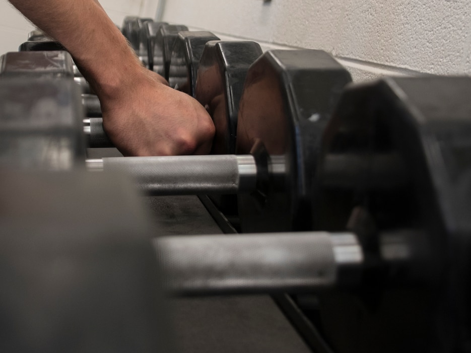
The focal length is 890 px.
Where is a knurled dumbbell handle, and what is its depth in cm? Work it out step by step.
Pixel: (259, 261)
Edges: (160, 265), (362, 260)
Apparent size = sqrt((362 - 160)**2 + (265 - 260)**2) = 202 px
True size ~ 12.0 cm
Depth = focal length * true size / apparent size = 890 * 12.0 / 202 = 52.9 cm
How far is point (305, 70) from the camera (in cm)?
65.9
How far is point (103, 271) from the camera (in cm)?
42.4
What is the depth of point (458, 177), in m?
0.487
